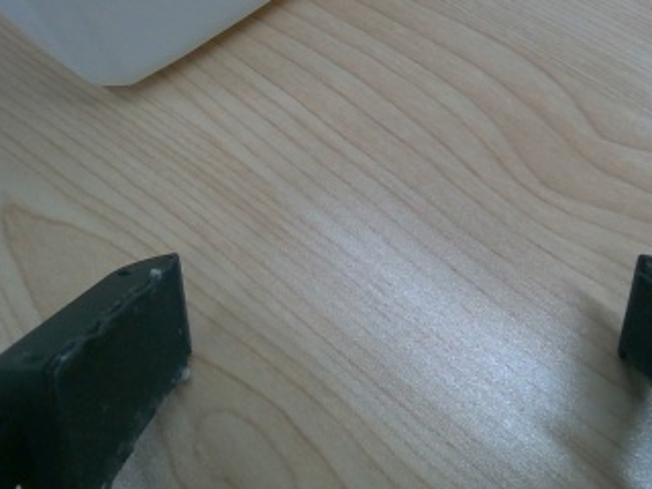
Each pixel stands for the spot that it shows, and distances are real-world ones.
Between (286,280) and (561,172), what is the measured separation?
0.078m

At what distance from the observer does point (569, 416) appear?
0.088 meters

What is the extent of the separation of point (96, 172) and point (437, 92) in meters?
0.098

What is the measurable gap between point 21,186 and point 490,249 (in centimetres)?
12.4

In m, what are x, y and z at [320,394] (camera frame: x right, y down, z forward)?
(-0.001, 0.032, 0.095)

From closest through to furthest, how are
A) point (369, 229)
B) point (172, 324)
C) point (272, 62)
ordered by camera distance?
point (172, 324)
point (369, 229)
point (272, 62)

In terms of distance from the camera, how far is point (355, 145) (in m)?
0.123

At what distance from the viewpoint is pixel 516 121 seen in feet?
0.402

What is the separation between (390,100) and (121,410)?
10.3 centimetres

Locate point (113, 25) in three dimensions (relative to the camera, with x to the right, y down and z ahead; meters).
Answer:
(-0.054, -0.056, 0.117)

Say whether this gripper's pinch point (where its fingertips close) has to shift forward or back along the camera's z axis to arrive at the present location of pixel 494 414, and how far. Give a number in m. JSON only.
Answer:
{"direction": "back", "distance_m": 0.021}

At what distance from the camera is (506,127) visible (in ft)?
0.399

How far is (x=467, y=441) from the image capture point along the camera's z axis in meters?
0.088

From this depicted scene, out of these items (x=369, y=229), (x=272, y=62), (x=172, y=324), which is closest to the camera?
(x=172, y=324)

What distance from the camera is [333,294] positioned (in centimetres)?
10.4

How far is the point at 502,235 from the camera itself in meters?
0.107

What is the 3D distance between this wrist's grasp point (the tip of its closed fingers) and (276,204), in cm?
3.6

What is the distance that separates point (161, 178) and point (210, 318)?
0.141 ft

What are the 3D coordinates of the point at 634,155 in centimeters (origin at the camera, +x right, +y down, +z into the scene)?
(8.5, -2.4, 11.5)

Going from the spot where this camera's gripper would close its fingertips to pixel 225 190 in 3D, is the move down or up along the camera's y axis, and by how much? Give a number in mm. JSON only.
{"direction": "up", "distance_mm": 21}

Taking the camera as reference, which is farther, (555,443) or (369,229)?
(369,229)

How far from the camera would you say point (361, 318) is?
101 millimetres

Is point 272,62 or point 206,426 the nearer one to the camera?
point 206,426

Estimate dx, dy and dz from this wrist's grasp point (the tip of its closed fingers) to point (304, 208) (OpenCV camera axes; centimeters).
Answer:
(-2.4, -1.6, 0.4)

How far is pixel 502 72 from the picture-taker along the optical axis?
13.1cm

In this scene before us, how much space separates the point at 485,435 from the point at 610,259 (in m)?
0.053
